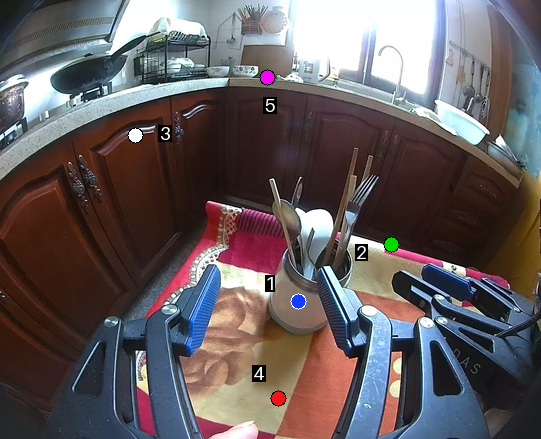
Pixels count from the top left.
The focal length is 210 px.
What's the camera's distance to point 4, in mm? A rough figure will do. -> The image puts point 4 at a depth of 200 mm.
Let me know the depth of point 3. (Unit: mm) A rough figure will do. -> Measured from the camera, point 3 is 519 mm away.
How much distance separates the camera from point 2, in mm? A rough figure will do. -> The camera depth at point 2 is 1056 mm.
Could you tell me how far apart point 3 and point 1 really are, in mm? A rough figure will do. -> The distance from point 3 to point 1 is 647 mm.
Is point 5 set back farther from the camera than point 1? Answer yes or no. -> Yes
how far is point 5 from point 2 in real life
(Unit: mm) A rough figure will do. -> The direct distance between point 2 and point 5 works out to 1354 mm.
